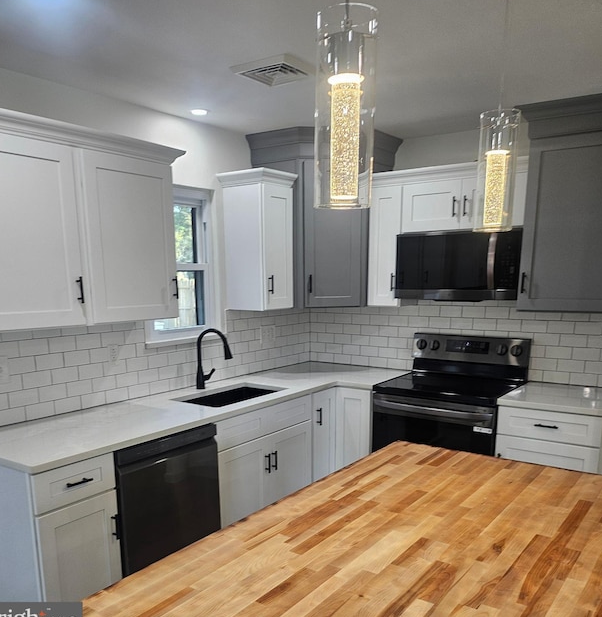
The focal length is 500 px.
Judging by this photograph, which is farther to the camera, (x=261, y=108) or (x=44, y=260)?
(x=261, y=108)

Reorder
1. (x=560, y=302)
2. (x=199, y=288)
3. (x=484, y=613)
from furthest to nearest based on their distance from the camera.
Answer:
1. (x=199, y=288)
2. (x=560, y=302)
3. (x=484, y=613)

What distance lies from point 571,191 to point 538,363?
112cm

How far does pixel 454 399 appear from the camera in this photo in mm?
2933

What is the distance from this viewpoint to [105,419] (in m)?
2.45

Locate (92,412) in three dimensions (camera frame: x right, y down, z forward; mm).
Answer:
(-1083, 540, 2573)

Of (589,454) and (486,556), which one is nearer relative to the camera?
(486,556)

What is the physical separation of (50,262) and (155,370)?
1.05 meters

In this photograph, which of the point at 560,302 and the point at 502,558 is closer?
the point at 502,558

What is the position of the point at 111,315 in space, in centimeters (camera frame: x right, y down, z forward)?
(-91, 3, 237)

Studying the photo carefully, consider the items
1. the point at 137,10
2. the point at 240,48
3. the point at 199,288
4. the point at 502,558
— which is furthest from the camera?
the point at 199,288

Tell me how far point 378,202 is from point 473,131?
795mm

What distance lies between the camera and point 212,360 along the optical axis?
11.0ft

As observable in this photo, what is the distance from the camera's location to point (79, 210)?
224cm

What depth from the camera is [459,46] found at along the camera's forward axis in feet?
6.68

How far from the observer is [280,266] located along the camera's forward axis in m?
3.37

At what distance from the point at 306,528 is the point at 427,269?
7.33 ft

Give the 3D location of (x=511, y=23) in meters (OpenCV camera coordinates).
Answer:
(0.77, -1.04, 1.82)

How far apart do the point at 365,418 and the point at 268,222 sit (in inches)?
56.5

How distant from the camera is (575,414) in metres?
2.62

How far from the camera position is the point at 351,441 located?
10.9 feet

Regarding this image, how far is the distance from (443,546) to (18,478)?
5.07 ft

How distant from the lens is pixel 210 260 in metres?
3.36
